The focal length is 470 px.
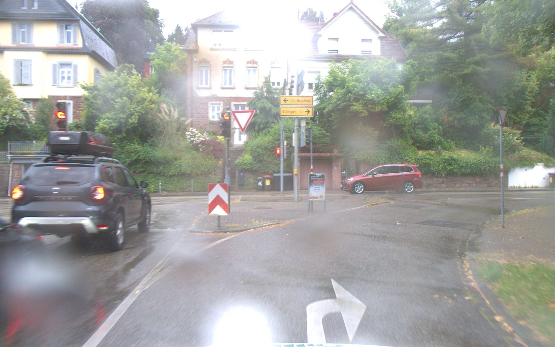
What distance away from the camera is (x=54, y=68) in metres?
40.2

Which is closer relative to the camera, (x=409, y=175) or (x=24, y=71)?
(x=409, y=175)

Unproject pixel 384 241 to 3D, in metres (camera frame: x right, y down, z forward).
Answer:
(2.11, 1.39, 9.63)

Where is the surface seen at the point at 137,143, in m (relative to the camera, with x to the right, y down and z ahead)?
(-10.66, -1.90, 34.31)

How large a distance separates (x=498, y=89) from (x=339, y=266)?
4316 cm

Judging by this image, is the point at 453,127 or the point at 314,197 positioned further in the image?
the point at 453,127

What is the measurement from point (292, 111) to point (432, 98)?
1075 inches

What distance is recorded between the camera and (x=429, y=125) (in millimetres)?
37571

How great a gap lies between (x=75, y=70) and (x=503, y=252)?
40037 mm

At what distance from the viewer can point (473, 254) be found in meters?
7.17

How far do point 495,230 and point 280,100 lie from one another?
10696 millimetres

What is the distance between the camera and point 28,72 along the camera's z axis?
3952 centimetres

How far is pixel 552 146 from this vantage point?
3474cm

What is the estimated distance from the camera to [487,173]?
33915mm

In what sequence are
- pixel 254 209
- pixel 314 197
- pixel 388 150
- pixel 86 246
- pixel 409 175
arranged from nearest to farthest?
pixel 86 246 < pixel 254 209 < pixel 314 197 < pixel 409 175 < pixel 388 150

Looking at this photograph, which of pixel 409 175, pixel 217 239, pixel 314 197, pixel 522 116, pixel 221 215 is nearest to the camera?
pixel 217 239

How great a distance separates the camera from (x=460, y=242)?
9.58 meters

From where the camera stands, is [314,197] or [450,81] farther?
[450,81]

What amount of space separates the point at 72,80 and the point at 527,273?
41.4 m

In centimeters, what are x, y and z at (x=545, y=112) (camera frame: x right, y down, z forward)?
(2462, -520, 4362)

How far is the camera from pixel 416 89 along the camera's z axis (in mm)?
40820

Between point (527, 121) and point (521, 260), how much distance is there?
41.2 m

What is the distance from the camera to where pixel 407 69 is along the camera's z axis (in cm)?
3606
